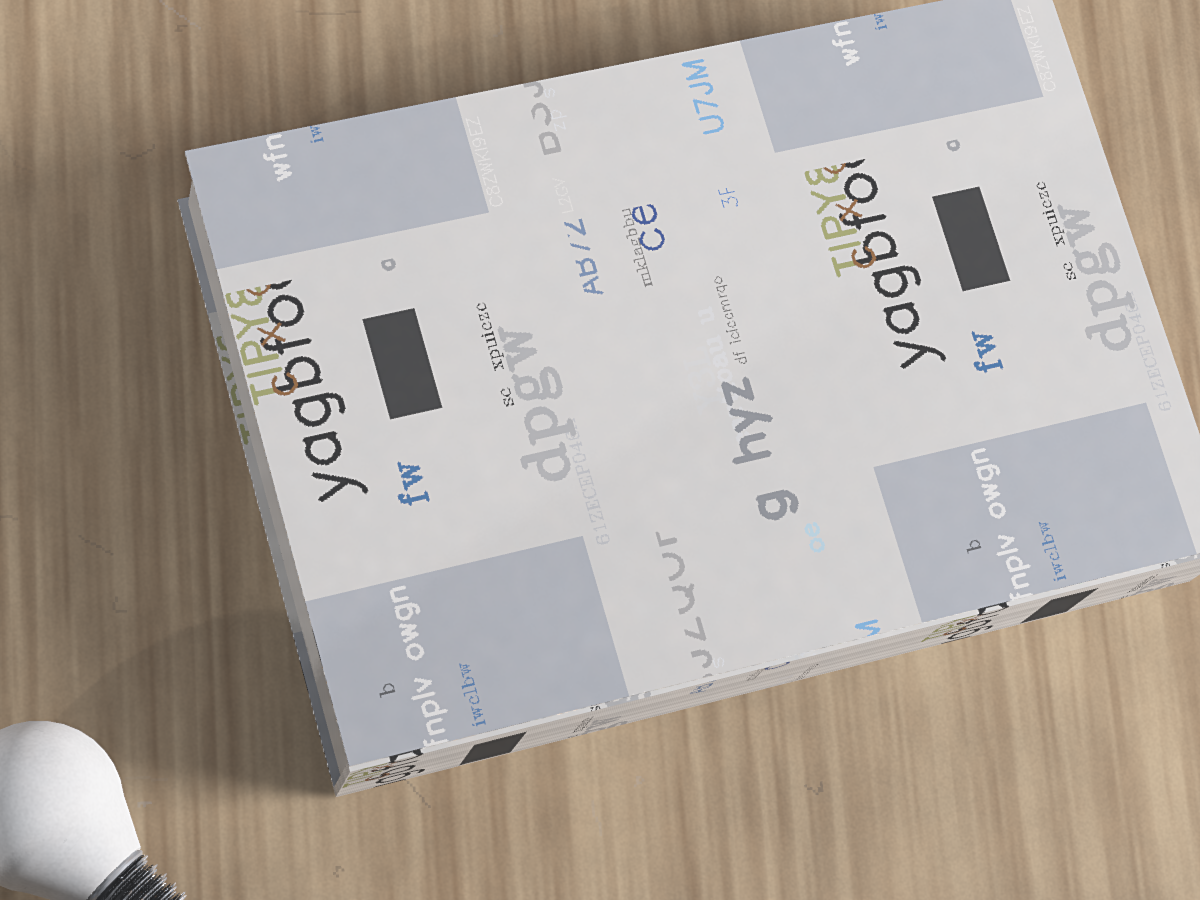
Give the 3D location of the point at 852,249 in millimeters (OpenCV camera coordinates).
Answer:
(55, -44, 698)

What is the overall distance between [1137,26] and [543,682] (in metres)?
0.229

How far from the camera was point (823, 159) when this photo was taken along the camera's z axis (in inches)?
27.67

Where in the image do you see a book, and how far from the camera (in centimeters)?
(690, 378), 68.2 centimeters

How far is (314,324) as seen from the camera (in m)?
0.671

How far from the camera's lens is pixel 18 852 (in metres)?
0.629

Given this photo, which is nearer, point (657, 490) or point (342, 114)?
point (657, 490)

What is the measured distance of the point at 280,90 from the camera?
0.716 m

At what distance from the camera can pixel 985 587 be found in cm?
68.1

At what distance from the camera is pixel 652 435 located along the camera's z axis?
677 mm

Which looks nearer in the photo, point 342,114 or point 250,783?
point 250,783

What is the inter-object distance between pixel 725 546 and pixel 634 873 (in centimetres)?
7.3

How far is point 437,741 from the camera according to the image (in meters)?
0.650

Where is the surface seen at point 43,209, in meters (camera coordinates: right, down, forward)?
(-0.122, -0.053, 0.698)

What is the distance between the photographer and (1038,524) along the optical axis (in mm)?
687

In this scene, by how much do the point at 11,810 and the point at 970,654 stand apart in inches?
8.50
